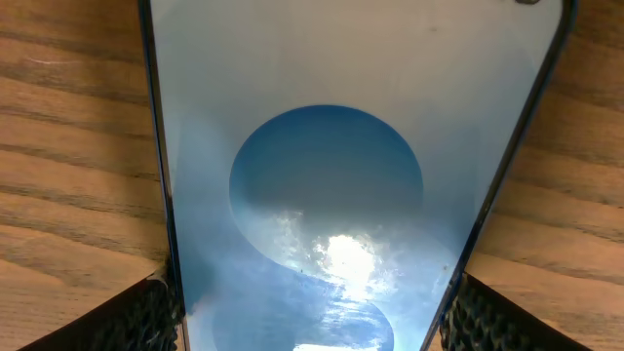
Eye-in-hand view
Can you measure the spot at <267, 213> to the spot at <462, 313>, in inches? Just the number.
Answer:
2.2
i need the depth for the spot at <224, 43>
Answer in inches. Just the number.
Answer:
2.5
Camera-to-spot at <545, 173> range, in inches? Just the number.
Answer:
3.1
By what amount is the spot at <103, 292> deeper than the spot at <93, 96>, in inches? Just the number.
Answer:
1.1
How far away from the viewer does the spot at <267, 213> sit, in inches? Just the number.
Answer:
3.1
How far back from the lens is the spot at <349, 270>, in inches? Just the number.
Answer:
3.4
